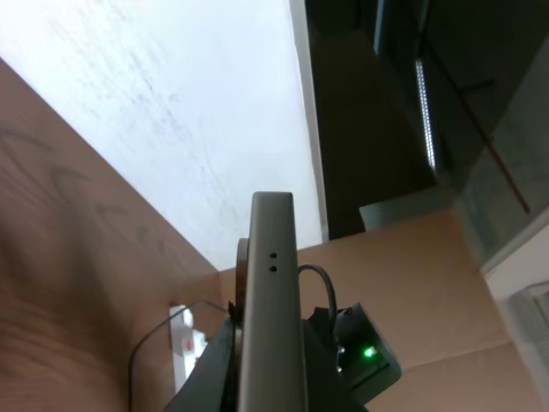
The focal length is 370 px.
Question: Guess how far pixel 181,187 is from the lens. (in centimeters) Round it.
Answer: It's about 77 cm away.

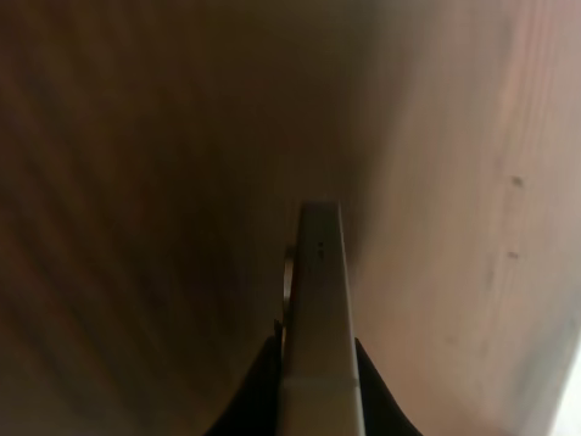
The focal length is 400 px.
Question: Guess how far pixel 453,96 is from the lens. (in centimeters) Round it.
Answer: It's about 14 cm away.

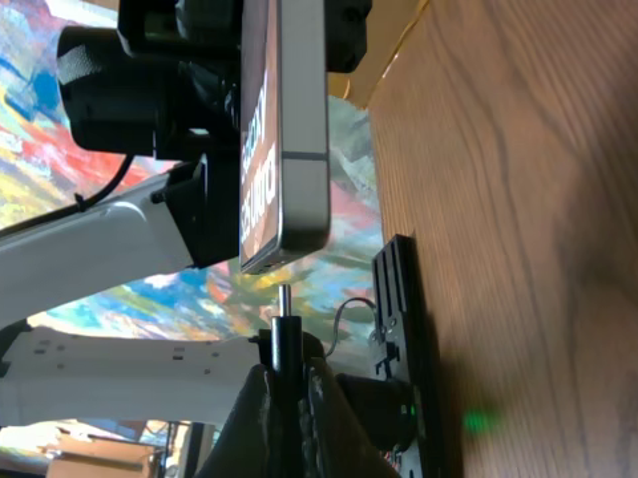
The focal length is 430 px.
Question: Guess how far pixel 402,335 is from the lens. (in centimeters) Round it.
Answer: It's about 43 cm away.

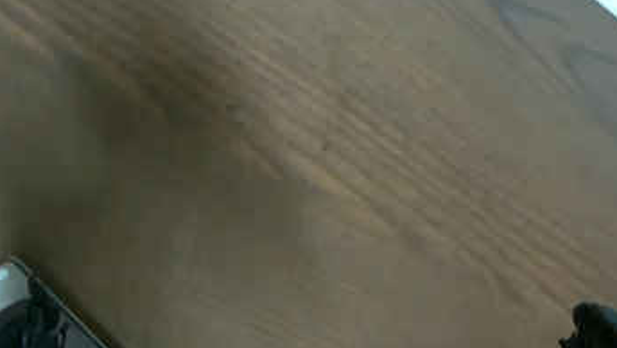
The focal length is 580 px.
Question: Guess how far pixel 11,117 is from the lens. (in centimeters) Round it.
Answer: It's about 28 cm away.

